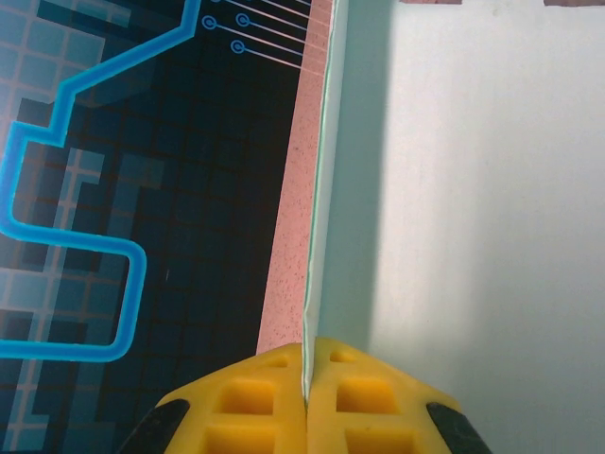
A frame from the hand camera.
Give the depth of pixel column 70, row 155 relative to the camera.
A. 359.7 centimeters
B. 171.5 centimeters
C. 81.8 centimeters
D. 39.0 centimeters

D. 39.0 centimeters

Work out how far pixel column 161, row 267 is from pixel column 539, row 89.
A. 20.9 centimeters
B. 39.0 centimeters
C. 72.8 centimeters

B. 39.0 centimeters

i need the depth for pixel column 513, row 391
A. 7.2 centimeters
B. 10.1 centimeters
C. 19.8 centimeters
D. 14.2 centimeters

B. 10.1 centimeters

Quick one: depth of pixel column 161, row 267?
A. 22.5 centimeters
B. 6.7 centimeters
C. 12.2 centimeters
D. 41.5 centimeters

D. 41.5 centimeters

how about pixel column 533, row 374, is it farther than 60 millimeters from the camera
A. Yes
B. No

A. Yes

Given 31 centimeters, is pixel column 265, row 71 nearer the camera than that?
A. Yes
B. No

B. No

